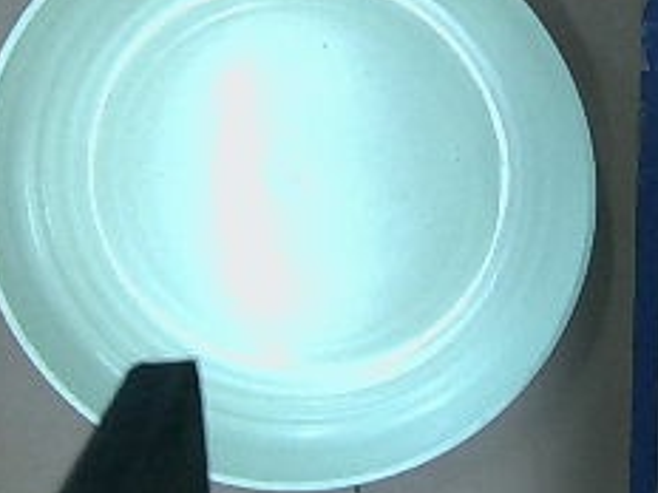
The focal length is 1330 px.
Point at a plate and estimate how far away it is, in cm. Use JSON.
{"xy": [285, 154], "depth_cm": 43.3}
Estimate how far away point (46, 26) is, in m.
0.410
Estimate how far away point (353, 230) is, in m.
0.438
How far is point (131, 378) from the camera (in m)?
0.136
